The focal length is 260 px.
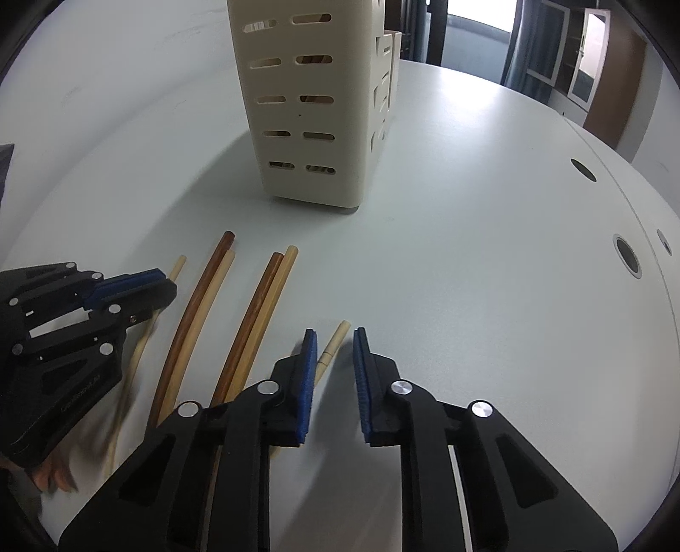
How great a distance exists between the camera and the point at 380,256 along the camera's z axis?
153 mm

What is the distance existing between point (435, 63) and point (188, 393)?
3289 millimetres

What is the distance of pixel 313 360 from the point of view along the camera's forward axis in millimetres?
104

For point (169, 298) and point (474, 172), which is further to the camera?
point (474, 172)

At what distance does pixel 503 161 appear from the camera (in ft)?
0.740

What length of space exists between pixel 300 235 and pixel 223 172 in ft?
0.377

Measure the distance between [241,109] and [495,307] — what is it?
15.46 inches

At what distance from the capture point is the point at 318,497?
8.3 cm

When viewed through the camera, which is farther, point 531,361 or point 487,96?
point 487,96

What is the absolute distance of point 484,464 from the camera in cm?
4.7

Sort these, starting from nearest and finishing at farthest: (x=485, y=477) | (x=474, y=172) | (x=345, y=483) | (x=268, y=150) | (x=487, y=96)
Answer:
(x=485, y=477) < (x=345, y=483) < (x=268, y=150) < (x=474, y=172) < (x=487, y=96)

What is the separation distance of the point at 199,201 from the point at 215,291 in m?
0.095

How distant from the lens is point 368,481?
0.087m

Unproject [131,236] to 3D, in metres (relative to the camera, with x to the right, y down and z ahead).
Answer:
(-0.177, -0.035, 0.167)

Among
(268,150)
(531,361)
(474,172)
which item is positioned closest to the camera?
(531,361)

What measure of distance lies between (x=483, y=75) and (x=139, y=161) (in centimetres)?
329.1

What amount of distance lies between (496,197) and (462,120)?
173 mm

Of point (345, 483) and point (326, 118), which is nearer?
point (345, 483)

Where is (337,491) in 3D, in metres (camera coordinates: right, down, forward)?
(-0.001, 0.092, 0.085)

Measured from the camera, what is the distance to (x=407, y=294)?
13.9cm

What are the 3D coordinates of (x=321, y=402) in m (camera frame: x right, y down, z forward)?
(-0.008, 0.056, 0.108)

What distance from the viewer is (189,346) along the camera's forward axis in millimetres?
118

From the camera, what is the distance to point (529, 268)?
0.148 metres
